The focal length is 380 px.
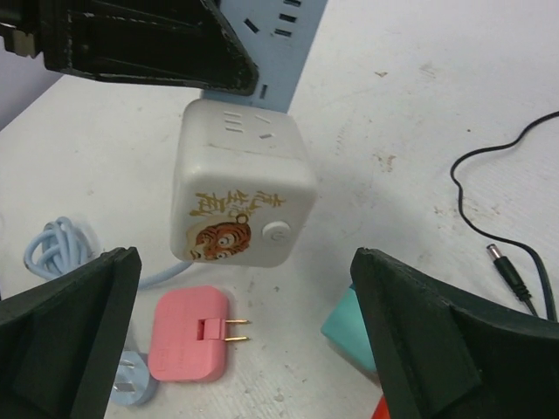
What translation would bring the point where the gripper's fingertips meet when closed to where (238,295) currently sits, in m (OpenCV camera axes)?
(-0.017, 0.047, 0.135)

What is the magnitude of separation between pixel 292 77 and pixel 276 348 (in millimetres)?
174

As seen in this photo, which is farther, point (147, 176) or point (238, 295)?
point (147, 176)

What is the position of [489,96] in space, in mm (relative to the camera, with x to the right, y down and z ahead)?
(158, -85, 295)

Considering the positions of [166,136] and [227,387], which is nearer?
[227,387]

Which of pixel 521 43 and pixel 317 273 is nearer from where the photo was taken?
pixel 317 273

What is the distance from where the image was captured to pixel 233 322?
0.893 feet

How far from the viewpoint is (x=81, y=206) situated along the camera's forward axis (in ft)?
1.317

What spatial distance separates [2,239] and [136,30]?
0.405 metres

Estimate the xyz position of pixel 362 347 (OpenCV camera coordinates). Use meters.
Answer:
(0.045, 0.077, 0.213)

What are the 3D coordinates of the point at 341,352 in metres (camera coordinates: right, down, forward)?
(0.039, 0.089, 0.240)

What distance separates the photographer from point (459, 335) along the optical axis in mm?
81

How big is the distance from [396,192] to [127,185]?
0.269 meters

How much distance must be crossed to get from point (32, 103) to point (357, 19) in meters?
0.504

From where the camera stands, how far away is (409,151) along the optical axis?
295 mm

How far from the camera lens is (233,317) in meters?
0.277

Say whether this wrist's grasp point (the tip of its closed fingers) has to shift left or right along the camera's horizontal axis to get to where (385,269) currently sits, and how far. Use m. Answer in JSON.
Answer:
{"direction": "right", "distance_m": 0.047}

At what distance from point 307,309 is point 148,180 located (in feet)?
0.725

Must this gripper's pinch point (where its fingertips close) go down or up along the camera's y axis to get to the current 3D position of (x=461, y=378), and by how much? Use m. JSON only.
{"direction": "down", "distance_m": 0.017}

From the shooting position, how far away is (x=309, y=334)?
0.829ft

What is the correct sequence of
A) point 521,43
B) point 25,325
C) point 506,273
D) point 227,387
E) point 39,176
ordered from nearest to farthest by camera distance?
1. point 25,325
2. point 506,273
3. point 227,387
4. point 521,43
5. point 39,176

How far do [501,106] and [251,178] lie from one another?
0.233 meters

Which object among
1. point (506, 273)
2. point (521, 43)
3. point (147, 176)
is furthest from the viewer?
point (147, 176)

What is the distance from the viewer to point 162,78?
15.7 centimetres

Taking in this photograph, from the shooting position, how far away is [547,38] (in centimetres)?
30.2

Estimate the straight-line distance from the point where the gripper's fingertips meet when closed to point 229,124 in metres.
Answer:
0.058

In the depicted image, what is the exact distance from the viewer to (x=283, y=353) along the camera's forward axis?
252mm
